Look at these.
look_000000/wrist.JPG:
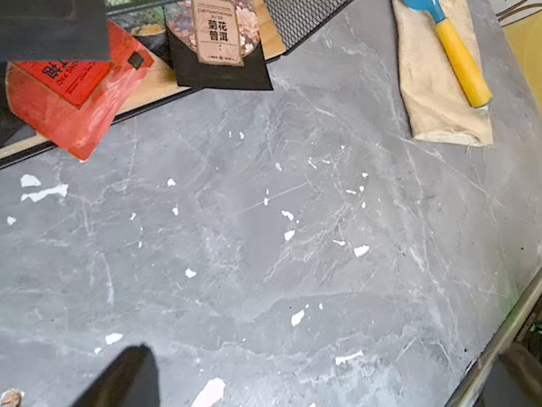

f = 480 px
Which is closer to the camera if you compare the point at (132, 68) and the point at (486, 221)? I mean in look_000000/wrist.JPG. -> The point at (132, 68).
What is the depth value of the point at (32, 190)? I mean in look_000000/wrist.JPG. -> 292 mm.
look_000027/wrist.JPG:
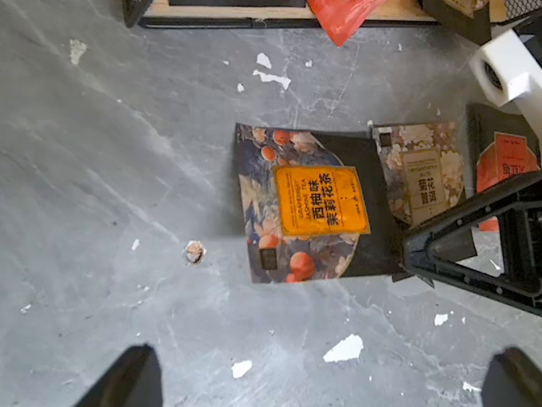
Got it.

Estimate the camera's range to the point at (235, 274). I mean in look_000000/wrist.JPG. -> 349 mm.
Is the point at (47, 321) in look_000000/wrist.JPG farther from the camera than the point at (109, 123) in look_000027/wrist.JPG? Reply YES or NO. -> YES.
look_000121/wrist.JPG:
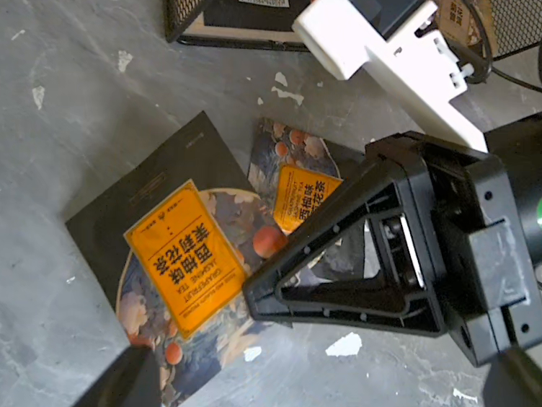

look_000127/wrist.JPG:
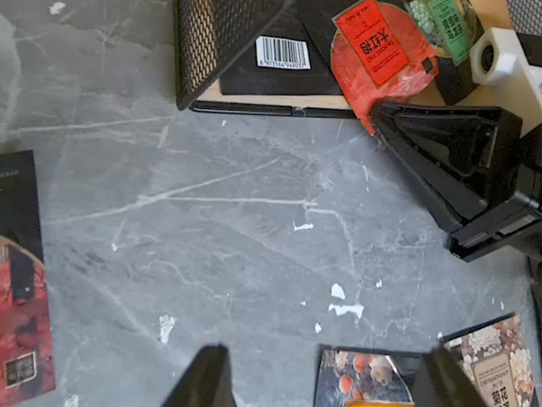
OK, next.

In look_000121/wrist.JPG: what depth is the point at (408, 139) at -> 200 mm.
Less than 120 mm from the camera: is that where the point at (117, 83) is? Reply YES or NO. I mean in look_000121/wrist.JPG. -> NO.
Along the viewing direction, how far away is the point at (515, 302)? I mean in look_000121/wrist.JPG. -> 165 mm.
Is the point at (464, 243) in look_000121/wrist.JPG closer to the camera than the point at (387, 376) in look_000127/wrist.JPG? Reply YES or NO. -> YES.
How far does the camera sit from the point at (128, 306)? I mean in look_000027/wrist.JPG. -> 236 mm.
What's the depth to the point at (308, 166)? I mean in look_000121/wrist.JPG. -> 306 mm.
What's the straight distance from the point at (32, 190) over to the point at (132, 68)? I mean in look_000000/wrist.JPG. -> 87 mm.
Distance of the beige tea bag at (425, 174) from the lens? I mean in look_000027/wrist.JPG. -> 320 mm.
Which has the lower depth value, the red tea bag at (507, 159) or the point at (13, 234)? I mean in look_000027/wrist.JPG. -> The point at (13, 234).
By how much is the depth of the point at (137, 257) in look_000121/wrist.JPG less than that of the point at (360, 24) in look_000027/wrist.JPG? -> 62 mm.
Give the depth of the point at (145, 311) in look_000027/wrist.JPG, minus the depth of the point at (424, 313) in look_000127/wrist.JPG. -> -73 mm.
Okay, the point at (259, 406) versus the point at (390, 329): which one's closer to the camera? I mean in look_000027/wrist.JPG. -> The point at (259, 406).
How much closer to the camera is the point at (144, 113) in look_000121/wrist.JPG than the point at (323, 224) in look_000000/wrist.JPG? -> 133 mm.
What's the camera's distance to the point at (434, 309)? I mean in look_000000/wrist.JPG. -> 444 mm.
